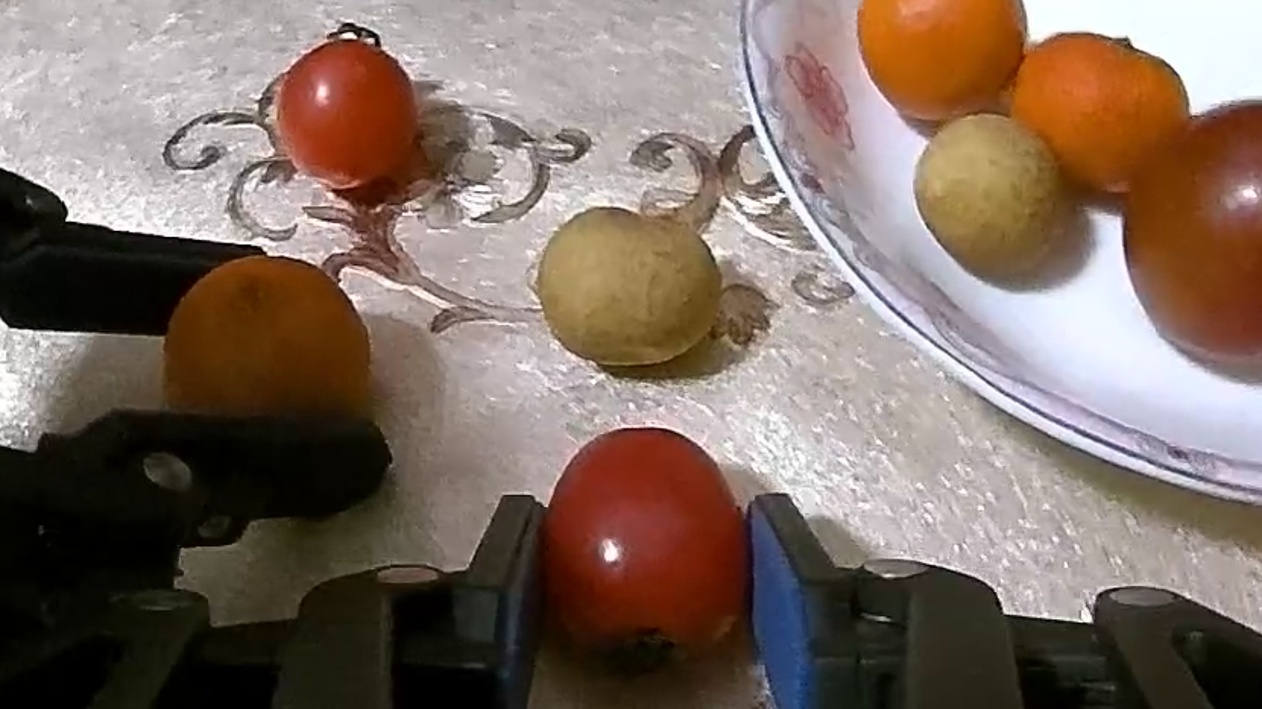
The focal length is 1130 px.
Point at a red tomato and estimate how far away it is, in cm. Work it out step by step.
Position in the image: (643, 544)
Opposite edges: (645, 428), (645, 649)
Apparent size = 649 − 428 = 221 px
Real size ≈ 2.7 cm
Depth = focal length × real size ÷ apparent size = 1130 × 2.7 ÷ 221 = 13.8 cm
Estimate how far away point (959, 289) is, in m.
0.17
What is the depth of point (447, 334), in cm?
19.6
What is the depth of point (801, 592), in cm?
10.2
